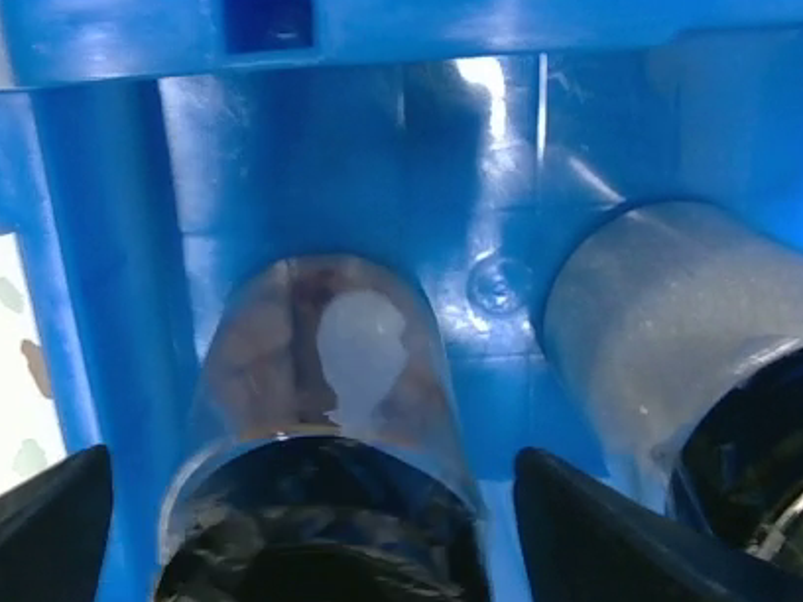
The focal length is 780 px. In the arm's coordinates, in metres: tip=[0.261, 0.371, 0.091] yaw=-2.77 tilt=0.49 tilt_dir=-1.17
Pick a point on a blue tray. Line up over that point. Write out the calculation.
Blue tray: at (746, 73)
Going straight down, the gripper lands at: (311, 465)
Gap right in the image ≈ 0.105 m
Gap up in the image ≈ 0.069 m
Image right, in the arm's axes = (cos(yaw), sin(yaw)) = (cos(-2.77), sin(-2.77)) = (-0.932, -0.363)
Image up, in the arm's axes = (-sin(yaw), cos(yaw)) = (0.363, -0.932)
Move = gap right * image right + gap up * image up = 0.105 * (-0.932, -0.363) + 0.069 * (0.363, -0.932) = (-0.073, -0.102) m
New position = tip + move = (0.261, 0.371) + (-0.073, -0.102) = (0.188, 0.269) m
Distance to move = sqrt((-0.073)^2 + (-0.102)^2) = 0.125 m
Already lined up (within 0.02 m)? 0.125 >= 0.02, so no
